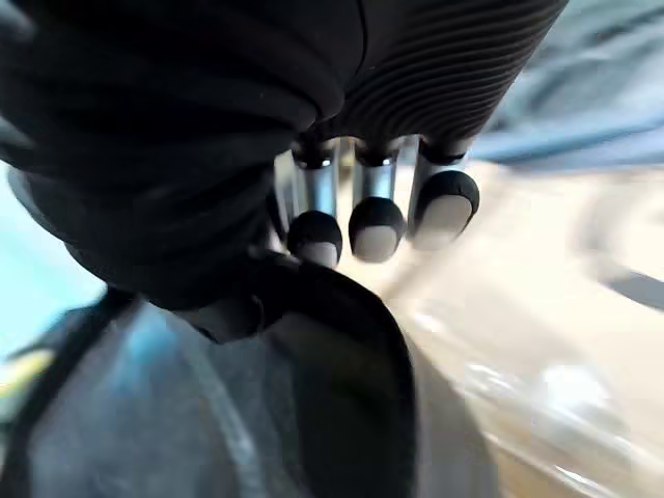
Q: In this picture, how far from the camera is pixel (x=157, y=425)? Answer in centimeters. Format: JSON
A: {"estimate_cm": 13.9}
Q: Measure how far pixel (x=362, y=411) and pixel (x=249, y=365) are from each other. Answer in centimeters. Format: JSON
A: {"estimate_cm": 4.4}
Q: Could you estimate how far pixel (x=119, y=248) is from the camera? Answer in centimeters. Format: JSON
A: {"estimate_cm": 6.6}
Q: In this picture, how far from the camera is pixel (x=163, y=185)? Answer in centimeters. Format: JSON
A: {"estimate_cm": 5.7}
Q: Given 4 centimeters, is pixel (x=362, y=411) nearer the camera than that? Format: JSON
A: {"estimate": false}
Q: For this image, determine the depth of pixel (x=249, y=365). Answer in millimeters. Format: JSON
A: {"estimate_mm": 115}
